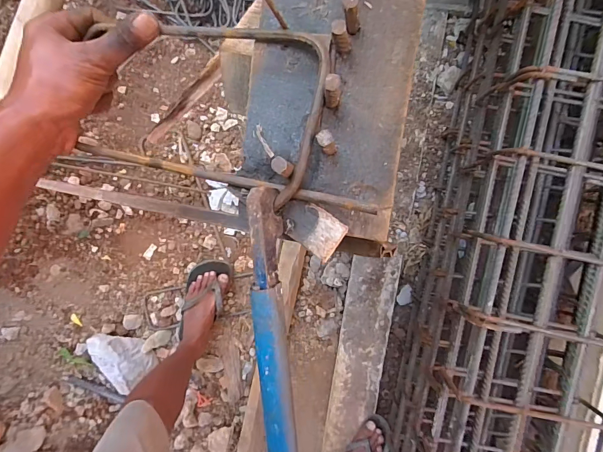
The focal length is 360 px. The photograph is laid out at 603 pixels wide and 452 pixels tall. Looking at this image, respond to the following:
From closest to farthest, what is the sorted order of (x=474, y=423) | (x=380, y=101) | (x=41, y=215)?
(x=380, y=101) < (x=474, y=423) < (x=41, y=215)

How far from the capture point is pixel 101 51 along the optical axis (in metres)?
0.299

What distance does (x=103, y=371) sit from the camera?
1001 millimetres

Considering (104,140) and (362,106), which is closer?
(362,106)

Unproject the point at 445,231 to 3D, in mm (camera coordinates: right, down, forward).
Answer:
(320, 13, 781)

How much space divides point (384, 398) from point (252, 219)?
94.4 centimetres

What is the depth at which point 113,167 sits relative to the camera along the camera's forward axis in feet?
3.351

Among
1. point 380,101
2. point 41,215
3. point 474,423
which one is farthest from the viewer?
point 41,215

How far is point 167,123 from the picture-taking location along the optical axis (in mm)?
476

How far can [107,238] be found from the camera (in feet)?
3.411

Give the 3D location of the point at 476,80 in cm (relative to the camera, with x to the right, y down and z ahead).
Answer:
(38.2, -31.7, 77.0)

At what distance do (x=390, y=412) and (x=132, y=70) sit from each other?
1.193 m

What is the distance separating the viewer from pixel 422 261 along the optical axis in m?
0.948

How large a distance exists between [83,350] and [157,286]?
10.11 inches

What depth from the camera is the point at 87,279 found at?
1.026 meters

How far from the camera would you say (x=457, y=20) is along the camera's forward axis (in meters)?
0.984

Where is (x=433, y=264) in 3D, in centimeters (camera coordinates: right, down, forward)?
(30.9, 9.0, 82.1)

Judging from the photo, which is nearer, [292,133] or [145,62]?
[292,133]

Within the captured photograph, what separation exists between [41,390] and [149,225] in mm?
536

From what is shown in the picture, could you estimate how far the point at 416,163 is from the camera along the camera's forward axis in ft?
3.151

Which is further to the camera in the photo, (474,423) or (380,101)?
(474,423)

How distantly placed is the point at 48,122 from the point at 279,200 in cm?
20.3

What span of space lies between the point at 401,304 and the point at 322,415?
417 millimetres
